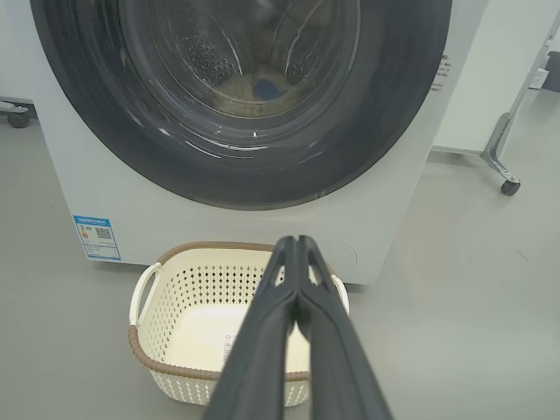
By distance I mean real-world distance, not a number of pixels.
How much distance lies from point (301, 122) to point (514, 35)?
979mm

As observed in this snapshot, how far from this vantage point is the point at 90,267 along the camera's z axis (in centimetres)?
69.5

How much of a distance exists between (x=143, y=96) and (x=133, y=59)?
1.97 inches

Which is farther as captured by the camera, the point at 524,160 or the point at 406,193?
the point at 524,160

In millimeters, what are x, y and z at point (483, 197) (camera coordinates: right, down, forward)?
(703, -42, 1087)

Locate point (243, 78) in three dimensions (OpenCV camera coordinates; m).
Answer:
(-0.055, -0.197, 0.479)

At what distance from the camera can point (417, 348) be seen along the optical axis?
60.5 cm

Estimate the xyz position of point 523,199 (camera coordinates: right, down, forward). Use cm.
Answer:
(86.7, -3.8, 110.7)

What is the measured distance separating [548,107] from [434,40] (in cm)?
268.2

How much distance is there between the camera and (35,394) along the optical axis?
0.493 meters

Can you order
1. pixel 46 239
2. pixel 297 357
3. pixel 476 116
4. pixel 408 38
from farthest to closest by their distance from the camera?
pixel 476 116
pixel 46 239
pixel 297 357
pixel 408 38

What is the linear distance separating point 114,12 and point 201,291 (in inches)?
17.95

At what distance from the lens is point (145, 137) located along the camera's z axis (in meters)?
0.458

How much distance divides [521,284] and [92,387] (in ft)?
3.019

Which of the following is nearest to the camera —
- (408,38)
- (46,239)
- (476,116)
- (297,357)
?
(408,38)

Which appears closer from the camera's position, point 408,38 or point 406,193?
point 408,38

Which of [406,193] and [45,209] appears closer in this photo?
[406,193]

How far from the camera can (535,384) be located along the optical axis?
1.848ft

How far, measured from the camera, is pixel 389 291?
2.331 feet

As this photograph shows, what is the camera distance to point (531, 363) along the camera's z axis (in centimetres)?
59.6

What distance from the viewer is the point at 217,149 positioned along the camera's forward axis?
1.588 feet

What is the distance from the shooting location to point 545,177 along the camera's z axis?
50.01 inches

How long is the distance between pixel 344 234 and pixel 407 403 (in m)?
0.292
